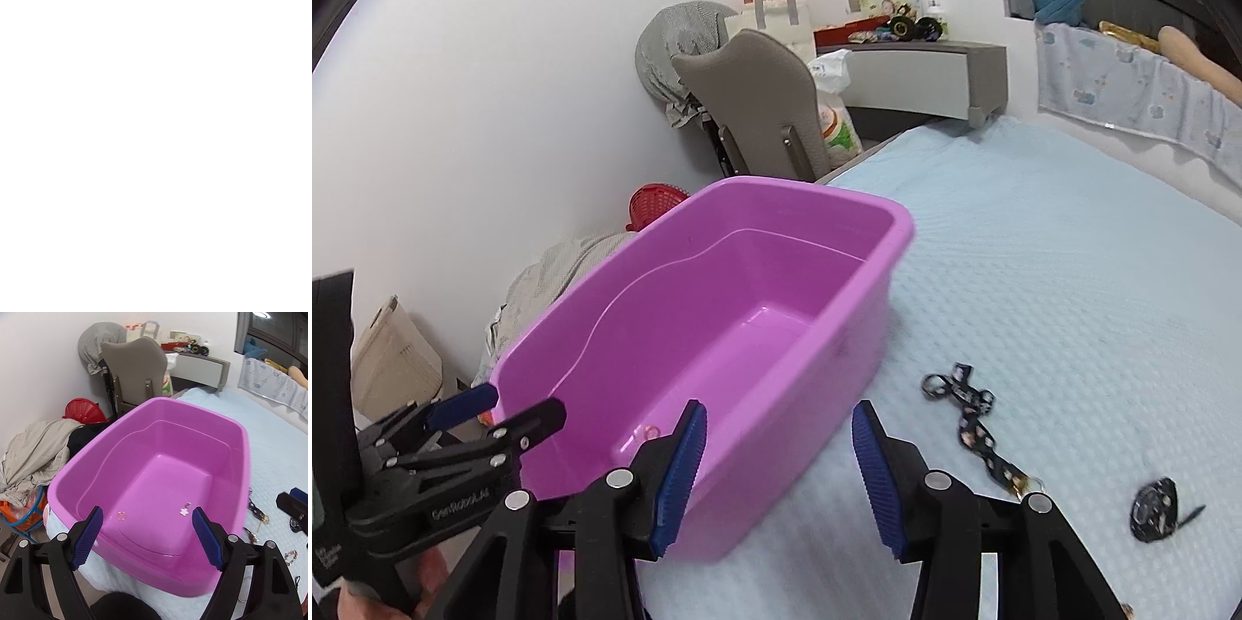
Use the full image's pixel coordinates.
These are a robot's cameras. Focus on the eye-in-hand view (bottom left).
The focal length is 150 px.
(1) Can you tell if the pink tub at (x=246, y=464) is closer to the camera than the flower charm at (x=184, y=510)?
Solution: yes
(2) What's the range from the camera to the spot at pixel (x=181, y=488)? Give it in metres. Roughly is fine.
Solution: 0.39 metres
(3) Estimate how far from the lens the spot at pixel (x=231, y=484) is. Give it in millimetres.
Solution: 234 millimetres
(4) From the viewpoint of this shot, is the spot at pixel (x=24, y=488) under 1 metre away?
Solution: yes
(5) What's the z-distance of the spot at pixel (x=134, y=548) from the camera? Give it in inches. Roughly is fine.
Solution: 11 inches
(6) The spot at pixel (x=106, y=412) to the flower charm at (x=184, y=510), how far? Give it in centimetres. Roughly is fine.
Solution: 138 centimetres
